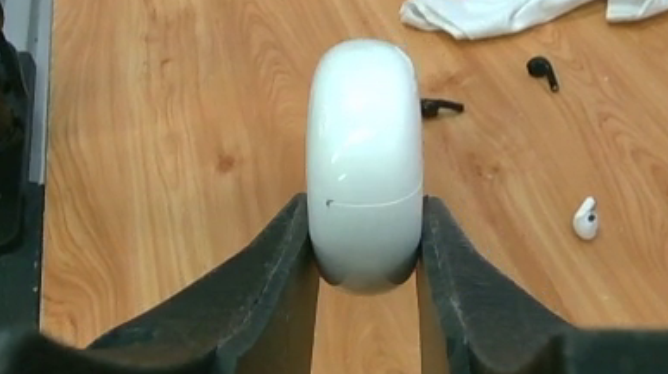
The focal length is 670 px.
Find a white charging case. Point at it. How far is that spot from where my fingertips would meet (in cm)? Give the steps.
Where the fingertips would meet: pixel (369, 213), depth ≈ 14.9 cm
White charging case: pixel (363, 102), depth ≈ 11.8 cm
Forward = object depth − fingertip depth = 11.8 − 14.9 = -3.1 cm
Right of the fingertips ≈ 0.0 cm
Down from the fingertips ≈ -2.3 cm
Total distance = √(forward² + right² + down²) = √((-3.1)² + 0.0² + (-2.3)²) = 3.9 cm
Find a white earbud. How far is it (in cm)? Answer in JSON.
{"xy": [586, 219], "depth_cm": 38.7}
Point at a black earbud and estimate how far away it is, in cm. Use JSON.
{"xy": [539, 68], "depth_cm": 49.9}
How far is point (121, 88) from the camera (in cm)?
50.6
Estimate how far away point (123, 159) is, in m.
0.45
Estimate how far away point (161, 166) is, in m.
0.45
